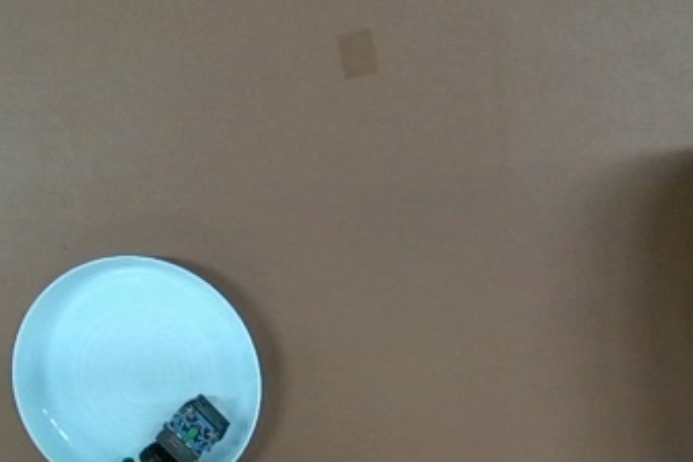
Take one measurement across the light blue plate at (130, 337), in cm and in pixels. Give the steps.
Real span ≈ 18.5 cm
Edges: (13, 379), (260, 379)
Span in pixels = 260 - 13 = 247 px
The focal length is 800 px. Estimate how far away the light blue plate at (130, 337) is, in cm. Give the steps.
Distance from the camera = focal length × real span / span in pixels = 800 × 18.5 / 247 = 59.9 cm
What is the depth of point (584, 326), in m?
0.571
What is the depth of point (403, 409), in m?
0.590
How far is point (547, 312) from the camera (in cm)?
57.1
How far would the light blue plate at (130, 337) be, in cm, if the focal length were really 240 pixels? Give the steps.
Distance from the camera = focal length × real span / span in pixels = 240 × 18.5 / 247 = 18.0 cm
